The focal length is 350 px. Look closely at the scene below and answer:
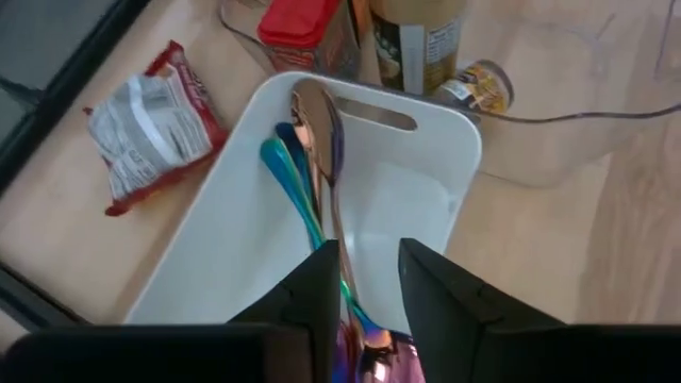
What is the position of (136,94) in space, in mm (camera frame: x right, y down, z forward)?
(-187, -92, 310)

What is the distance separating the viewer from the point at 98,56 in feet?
1.260

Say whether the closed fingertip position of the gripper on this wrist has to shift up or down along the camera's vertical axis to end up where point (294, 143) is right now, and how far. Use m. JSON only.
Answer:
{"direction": "up", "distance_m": 0.054}

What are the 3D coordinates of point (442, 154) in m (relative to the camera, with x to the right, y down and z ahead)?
(0.066, -0.027, 0.228)

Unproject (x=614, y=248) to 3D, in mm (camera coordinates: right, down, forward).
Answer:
(186, 36, 233)

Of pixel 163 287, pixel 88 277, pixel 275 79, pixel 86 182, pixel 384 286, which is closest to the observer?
pixel 163 287

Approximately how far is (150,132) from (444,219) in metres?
0.246

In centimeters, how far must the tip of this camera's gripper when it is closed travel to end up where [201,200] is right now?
13.7

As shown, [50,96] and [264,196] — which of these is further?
[50,96]

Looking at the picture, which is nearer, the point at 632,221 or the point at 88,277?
the point at 632,221

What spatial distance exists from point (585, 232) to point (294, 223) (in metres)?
0.213

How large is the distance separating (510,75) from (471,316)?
0.290 meters

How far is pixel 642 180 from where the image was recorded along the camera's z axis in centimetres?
24.5

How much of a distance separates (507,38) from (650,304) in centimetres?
23.4

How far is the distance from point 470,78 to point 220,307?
0.235m

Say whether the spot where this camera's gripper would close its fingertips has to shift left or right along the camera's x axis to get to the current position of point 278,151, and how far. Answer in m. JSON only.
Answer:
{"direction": "left", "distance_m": 0.052}

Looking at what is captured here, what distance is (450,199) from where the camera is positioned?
0.260 meters

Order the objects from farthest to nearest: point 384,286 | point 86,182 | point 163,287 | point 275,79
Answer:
point 86,182 → point 384,286 → point 275,79 → point 163,287

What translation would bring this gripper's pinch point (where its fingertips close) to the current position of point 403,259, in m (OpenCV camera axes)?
(0.007, -0.001, -0.012)

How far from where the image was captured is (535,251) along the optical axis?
0.241m

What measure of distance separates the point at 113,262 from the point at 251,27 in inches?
10.62

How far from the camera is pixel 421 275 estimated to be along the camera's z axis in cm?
8.3

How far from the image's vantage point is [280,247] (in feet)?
0.893

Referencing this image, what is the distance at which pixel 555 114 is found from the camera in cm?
27.4

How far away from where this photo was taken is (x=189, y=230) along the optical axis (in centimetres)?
20.4

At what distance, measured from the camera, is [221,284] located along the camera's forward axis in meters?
0.230

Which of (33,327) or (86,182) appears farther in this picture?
(86,182)
